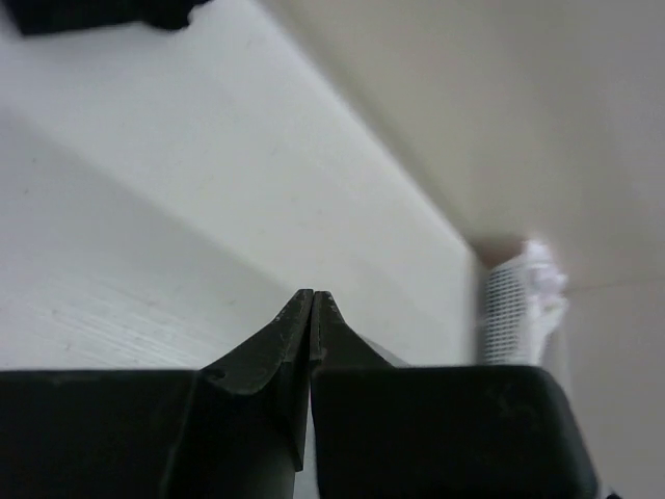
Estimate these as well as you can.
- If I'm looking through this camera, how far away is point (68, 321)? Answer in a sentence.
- Point (68, 321) lies at roughly 28.2 centimeters from the camera.
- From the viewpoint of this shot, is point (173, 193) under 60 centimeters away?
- yes
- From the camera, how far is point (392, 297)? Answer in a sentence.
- Along the camera's viewing axis, point (392, 297) is 58.8 centimeters out.
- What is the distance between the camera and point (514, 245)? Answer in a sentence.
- The distance from the camera to point (514, 245) is 83.2 centimeters.
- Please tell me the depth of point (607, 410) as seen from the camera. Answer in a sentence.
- From where the picture was taken, point (607, 410) is about 77.9 centimeters away.
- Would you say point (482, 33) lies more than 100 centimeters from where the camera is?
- no
